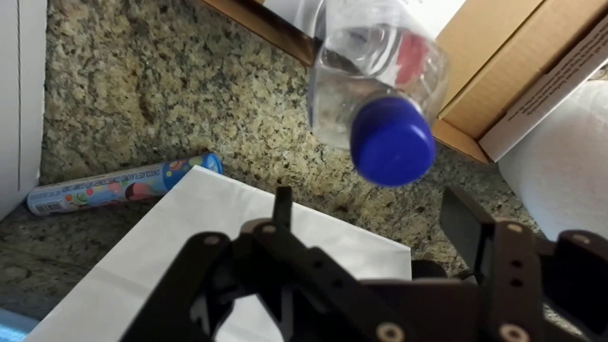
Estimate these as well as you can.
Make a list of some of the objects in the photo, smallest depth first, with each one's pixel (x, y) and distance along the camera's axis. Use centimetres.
- clear bottle: [378, 84], 14.6 cm
- white box: [100, 308], 21.3 cm
- white plastic bag: [559, 171], 27.6 cm
- white box: [23, 23], 28.3 cm
- white box: [591, 52], 28.6 cm
- brown cardboard box: [496, 50], 28.9 cm

